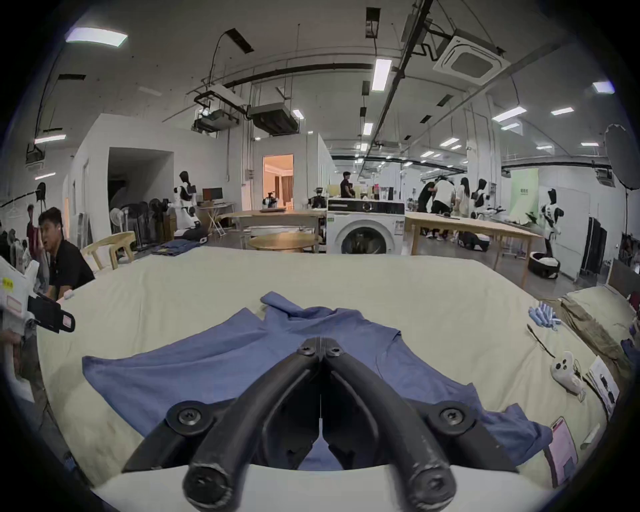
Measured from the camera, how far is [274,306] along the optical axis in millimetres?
433

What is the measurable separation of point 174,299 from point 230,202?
222.54 inches

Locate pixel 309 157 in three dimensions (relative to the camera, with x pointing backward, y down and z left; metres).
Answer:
(-5.733, -3.268, 0.358)

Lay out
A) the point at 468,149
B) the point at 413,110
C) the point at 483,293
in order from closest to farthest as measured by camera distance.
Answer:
the point at 483,293, the point at 468,149, the point at 413,110

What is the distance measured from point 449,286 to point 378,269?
30.0cm

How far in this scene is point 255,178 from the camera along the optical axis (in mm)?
6102

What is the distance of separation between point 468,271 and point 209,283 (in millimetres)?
1104

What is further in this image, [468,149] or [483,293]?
[468,149]

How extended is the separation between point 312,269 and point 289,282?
0.489 ft

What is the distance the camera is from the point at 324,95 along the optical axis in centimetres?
560.8

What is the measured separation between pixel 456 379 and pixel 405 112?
959.6 centimetres

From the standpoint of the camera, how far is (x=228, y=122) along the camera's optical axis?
439.6 cm

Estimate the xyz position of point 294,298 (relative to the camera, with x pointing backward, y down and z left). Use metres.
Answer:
(-0.535, 0.123, 0.072)

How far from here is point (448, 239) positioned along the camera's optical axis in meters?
4.136

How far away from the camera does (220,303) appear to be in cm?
48.3

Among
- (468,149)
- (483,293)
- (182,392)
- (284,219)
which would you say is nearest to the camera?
(182,392)

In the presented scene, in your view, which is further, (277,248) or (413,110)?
(413,110)

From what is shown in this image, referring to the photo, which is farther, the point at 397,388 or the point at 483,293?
the point at 483,293

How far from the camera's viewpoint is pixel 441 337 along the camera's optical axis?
1.122 feet

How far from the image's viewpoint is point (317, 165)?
5.789 m

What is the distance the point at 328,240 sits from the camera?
1426mm

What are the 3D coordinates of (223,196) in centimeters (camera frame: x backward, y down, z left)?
(-552.7, -196.5, 318.4)

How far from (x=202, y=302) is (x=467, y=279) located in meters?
0.973
